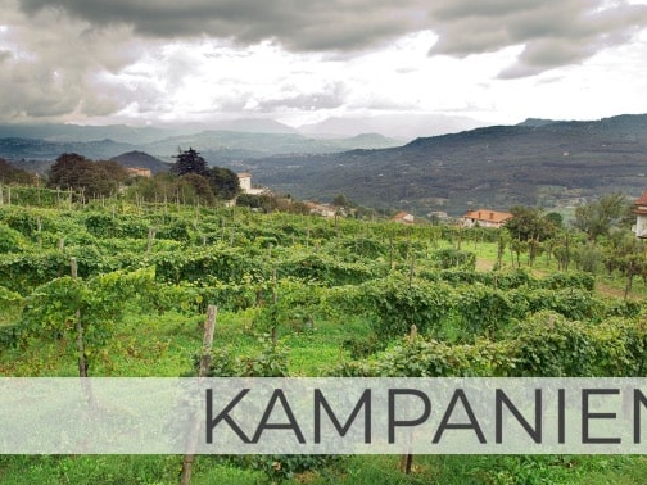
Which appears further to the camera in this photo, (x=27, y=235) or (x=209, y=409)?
(x=27, y=235)

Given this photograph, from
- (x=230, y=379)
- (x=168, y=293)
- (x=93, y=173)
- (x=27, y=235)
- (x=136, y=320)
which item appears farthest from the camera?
(x=93, y=173)

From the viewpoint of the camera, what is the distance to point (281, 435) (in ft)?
20.8

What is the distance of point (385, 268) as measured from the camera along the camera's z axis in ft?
55.4

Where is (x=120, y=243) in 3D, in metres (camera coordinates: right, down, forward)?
(-8.11, 0.03, 18.58)

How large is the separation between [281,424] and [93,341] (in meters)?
4.23

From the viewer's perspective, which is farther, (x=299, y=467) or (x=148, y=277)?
(x=148, y=277)

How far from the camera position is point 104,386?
9561 mm

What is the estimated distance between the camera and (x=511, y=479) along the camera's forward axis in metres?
7.30

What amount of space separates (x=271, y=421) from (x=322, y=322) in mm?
9360

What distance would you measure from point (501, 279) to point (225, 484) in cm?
1370

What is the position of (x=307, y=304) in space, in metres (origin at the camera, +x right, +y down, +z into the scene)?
(-0.43, 1.65, 12.46)

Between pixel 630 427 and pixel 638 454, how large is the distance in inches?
42.8

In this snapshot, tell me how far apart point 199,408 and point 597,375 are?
8175 millimetres

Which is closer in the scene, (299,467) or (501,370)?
(299,467)

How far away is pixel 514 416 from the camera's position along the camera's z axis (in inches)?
332

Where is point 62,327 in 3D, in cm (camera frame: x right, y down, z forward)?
(-471, 154, 841)

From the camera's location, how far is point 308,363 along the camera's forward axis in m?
11.7

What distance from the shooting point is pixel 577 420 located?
381 inches

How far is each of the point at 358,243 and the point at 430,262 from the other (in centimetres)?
524

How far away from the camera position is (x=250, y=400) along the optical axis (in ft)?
20.8

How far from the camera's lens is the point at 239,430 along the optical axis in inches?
252

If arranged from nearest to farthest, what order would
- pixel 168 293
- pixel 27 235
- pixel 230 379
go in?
pixel 230 379
pixel 168 293
pixel 27 235
